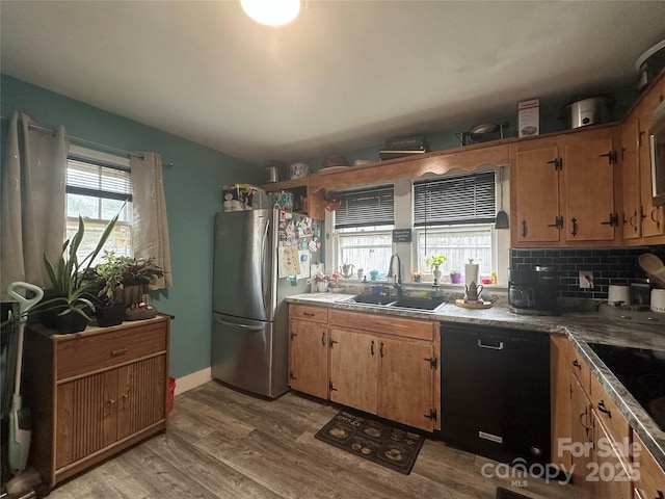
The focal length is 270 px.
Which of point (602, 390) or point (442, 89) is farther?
point (442, 89)

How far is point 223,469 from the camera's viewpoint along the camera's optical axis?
1.68 m

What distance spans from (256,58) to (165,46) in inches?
18.9

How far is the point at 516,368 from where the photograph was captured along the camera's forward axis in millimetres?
1690

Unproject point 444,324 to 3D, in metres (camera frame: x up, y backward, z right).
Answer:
(-0.53, -1.91, 0.79)

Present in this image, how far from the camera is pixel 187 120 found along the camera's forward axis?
233cm

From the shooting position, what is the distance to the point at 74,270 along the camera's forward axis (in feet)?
6.07

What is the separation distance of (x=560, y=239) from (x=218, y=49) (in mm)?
2445

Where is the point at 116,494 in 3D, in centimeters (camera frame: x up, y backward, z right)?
(-136, -150, -120)

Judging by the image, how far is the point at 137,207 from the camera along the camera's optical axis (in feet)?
7.55

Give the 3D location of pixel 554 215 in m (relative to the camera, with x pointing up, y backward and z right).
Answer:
(0.23, -1.85, 1.52)

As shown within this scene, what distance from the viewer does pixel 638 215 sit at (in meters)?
1.50

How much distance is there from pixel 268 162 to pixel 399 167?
177 cm

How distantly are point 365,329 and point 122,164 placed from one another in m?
2.44

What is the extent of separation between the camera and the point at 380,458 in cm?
177

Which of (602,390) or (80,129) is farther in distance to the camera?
(80,129)

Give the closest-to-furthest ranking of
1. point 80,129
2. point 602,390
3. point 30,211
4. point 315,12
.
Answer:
point 602,390 → point 315,12 → point 30,211 → point 80,129

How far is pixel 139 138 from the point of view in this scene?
93.8 inches

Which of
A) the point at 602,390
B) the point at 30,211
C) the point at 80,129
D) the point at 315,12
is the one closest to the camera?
the point at 602,390

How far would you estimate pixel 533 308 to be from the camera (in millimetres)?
1896

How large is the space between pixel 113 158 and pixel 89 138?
187mm

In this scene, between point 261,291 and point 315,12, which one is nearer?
point 315,12

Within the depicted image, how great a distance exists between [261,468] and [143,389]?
98 centimetres
